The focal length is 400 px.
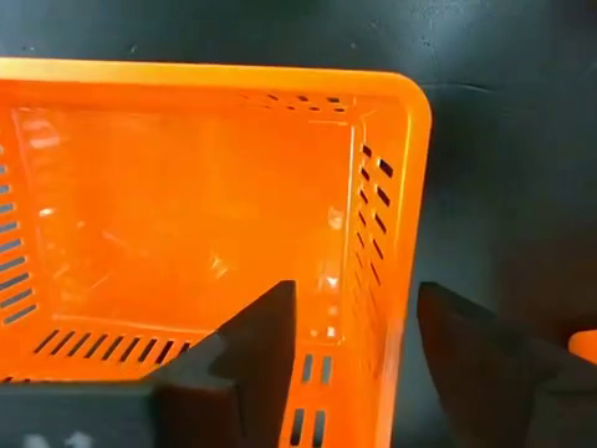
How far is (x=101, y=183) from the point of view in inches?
6.14

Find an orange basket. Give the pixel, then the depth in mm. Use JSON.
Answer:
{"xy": [171, 224], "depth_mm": 159}

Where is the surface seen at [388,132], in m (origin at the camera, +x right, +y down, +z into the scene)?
(0.020, -0.020, 0.088)

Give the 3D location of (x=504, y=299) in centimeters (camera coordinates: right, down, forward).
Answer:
(8.3, 3.0, 15.6)

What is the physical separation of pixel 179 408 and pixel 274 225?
0.382 feet

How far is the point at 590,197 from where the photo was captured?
139 mm

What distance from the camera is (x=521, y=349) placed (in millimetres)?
65

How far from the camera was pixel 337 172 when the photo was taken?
0.465 feet

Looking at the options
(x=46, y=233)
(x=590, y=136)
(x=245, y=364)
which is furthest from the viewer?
(x=46, y=233)

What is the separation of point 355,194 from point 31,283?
13.1 cm

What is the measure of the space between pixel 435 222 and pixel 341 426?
0.079 meters

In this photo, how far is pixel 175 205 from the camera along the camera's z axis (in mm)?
156

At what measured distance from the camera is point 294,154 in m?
0.141

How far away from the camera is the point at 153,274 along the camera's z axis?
16.6 centimetres

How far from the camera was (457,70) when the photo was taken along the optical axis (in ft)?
0.429

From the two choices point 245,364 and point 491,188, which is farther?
point 491,188

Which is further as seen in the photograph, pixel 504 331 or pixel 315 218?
pixel 315 218

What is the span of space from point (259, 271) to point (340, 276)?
0.032 m
